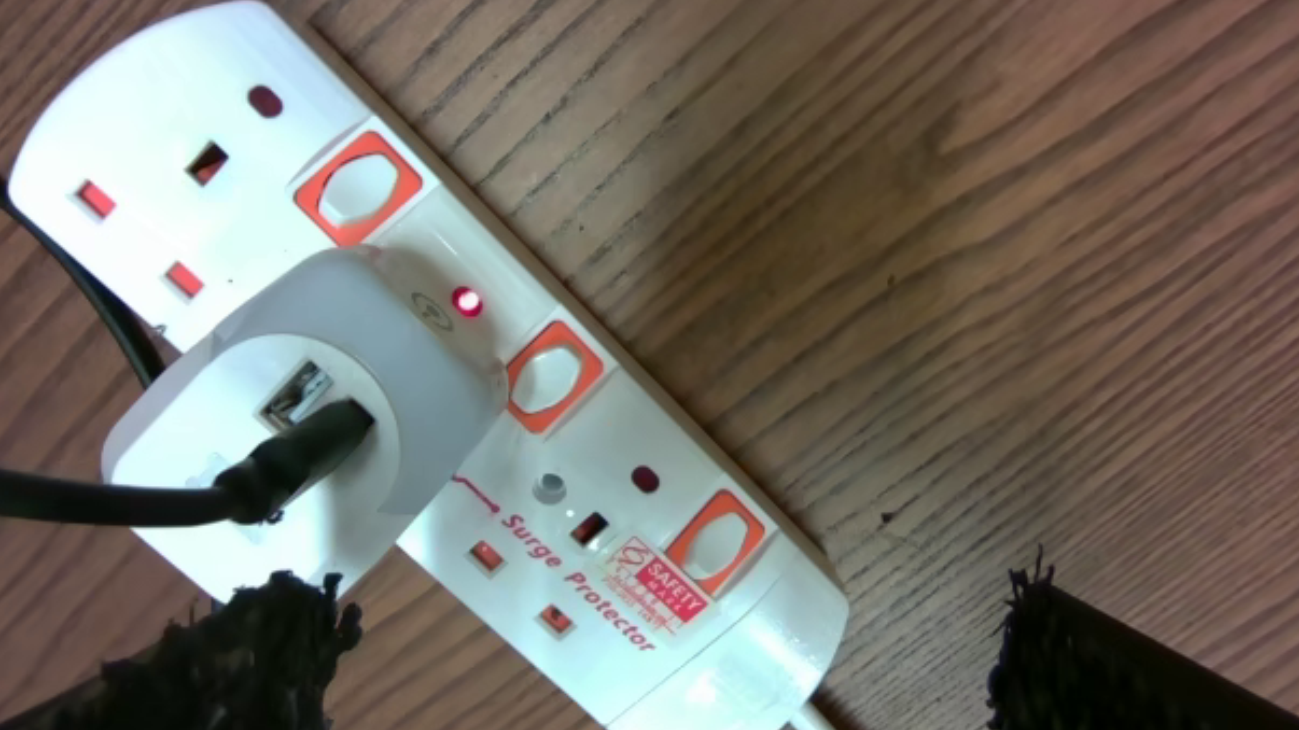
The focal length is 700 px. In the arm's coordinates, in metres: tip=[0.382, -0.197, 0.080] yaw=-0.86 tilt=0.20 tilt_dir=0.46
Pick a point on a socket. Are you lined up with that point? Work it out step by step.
Socket: pixel (640, 496)
Where the gripper would land: (662, 450)
Error right in the image ~ -0.004 m
Error up in the image ~ -0.010 m
Image right, in the arm's axes = (cos(yaw), sin(yaw)) = (cos(-0.86), sin(-0.86)) = (0.652, -0.758)
Image up, in the arm's axes = (-sin(yaw), cos(yaw)) = (0.758, 0.652)
Move = error right * image right + error up * image up = -0.004 * (0.652, -0.758) + (-0.010) * (0.758, 0.652) = (-0.010, -0.003) m
Target = tip + move = (0.382, -0.197) + (-0.010, -0.003) = (0.372, -0.200) m
Length of the move = sqrt((-0.010)**2 + (-0.003)**2) = 0.010 m
Lined up (within 0.02 m)? 0.010 < 0.02, so yes
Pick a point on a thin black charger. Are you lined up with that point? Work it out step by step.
Thin black charger: pixel (143, 496)
Where the gripper would land: (662, 450)
Error right in the image ~ -0.062 m
Error up in the image ~ 0.023 m, ignoring height (the point only appears below the landing spot because of the viewpoint)
Image right, in the arm's axes = (cos(yaw), sin(yaw)) = (cos(-0.86), sin(-0.86)) = (0.652, -0.758)
Image up, in the arm's axes = (-sin(yaw), cos(yaw)) = (0.758, 0.652)
Move = error right * image right + error up * image up = -0.062 * (0.652, -0.758) + 0.023 * (0.758, 0.652) = (-0.023, 0.062) m
Target = tip + move = (0.382, -0.197) + (-0.023, 0.062) = (0.359, -0.135) m
Length of the move = sqrt((-0.023)**2 + 0.062**2) = 0.066 m
Lined up (within 0.02 m)? 0.066 >= 0.02, so no
